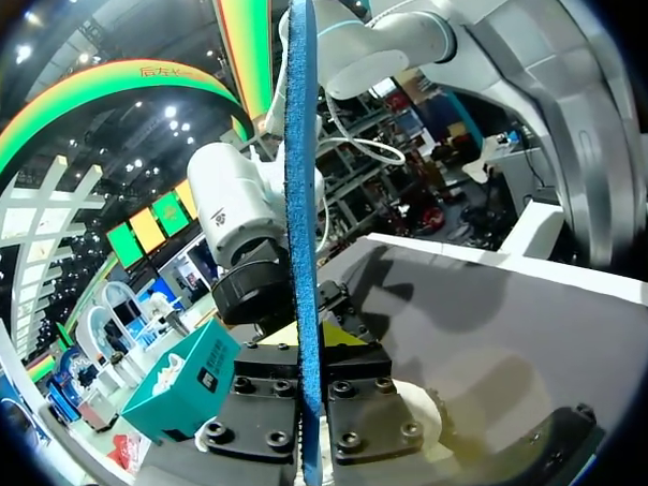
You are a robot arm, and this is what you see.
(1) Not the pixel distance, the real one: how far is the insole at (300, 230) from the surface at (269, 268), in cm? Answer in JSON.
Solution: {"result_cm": 13}
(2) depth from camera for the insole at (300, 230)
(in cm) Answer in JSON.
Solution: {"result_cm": 7}
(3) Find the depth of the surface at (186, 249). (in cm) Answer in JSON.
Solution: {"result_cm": 603}
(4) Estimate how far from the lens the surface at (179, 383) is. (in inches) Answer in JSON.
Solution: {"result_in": 13}
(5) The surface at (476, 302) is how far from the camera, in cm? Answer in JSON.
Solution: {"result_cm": 28}
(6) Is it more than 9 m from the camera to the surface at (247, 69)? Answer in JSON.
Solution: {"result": false}
